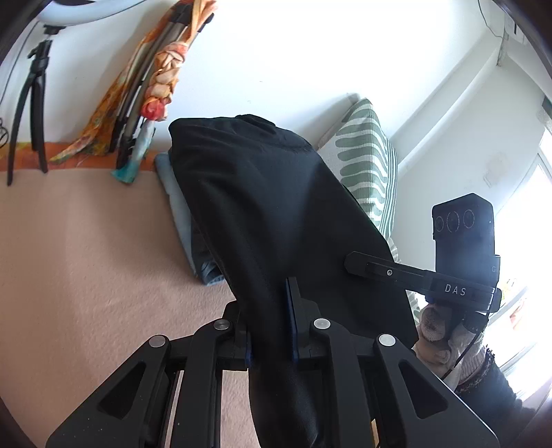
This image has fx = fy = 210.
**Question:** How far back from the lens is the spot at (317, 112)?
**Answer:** From the lens, the spot at (317, 112) is about 557mm away.

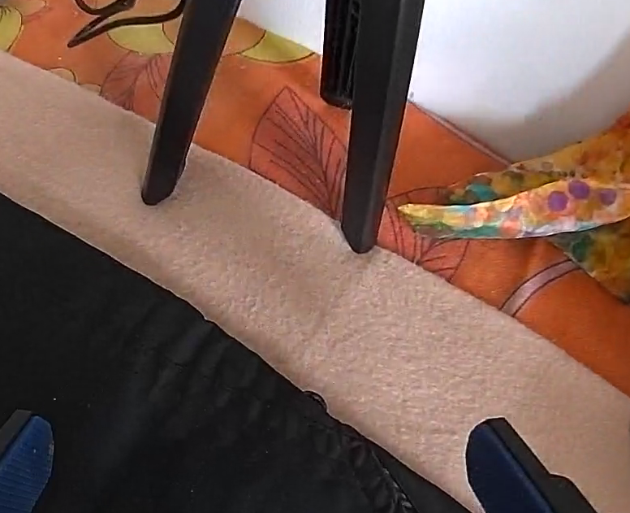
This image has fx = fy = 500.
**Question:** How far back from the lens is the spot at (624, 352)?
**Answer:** From the lens, the spot at (624, 352) is about 179mm away.

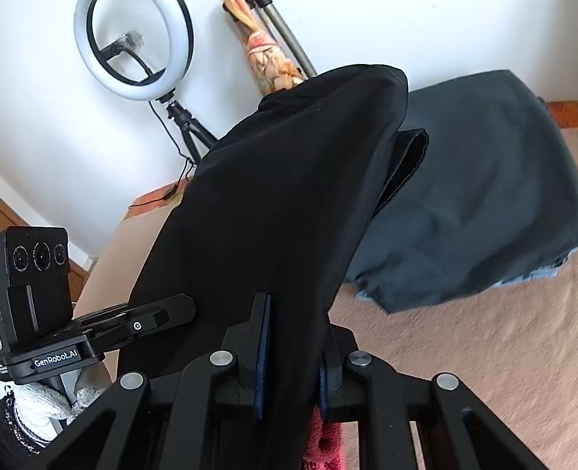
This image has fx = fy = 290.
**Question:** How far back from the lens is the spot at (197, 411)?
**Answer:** From the lens, the spot at (197, 411) is about 54mm away.

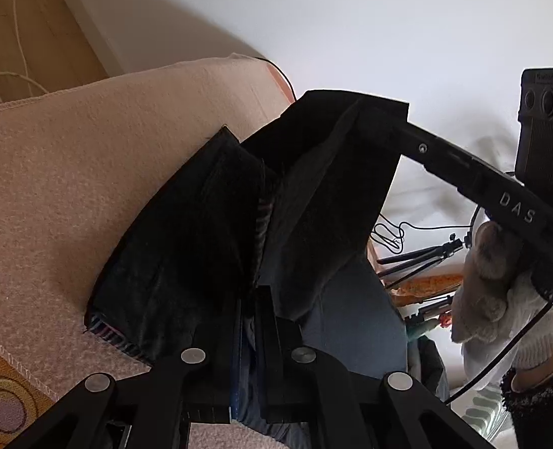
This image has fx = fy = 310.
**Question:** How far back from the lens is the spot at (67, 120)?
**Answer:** From the lens, the spot at (67, 120) is about 120mm away.

